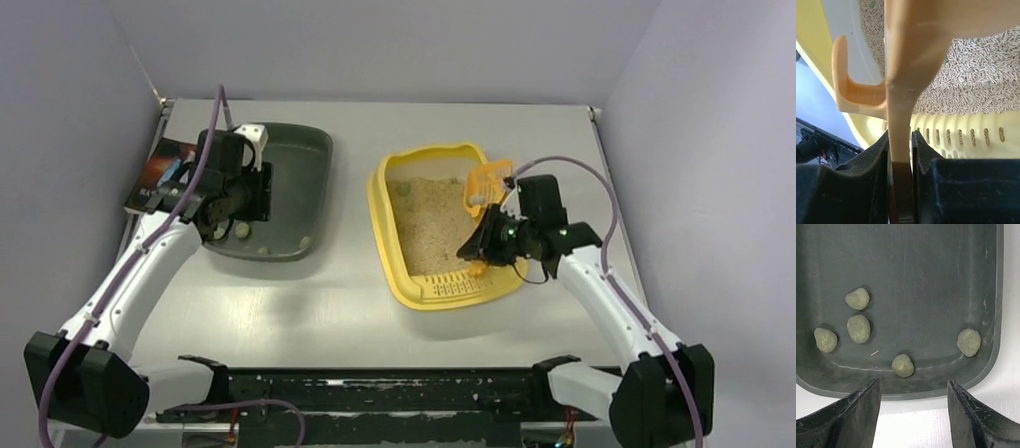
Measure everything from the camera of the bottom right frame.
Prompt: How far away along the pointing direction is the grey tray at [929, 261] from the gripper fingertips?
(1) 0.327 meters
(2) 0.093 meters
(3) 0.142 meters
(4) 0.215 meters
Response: (4)

